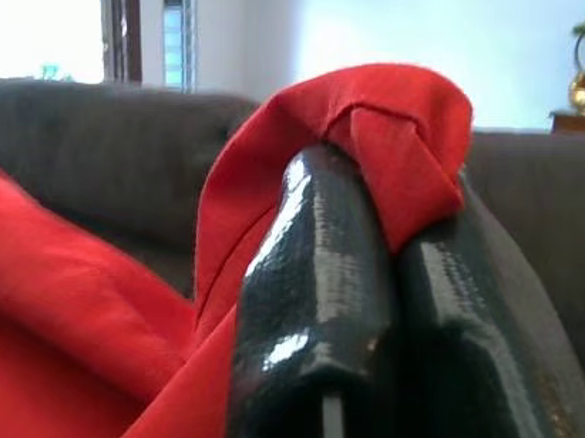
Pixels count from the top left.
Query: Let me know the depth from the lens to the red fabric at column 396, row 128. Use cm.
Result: Approx. 6.5 cm.
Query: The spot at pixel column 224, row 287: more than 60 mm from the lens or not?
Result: Yes.
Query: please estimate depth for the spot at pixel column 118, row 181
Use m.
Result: Approx. 0.839 m.
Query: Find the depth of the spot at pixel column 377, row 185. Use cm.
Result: Approx. 6.6 cm.
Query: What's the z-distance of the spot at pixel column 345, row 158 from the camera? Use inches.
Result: Approx. 2.9 in.
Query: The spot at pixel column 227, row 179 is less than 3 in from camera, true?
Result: No.
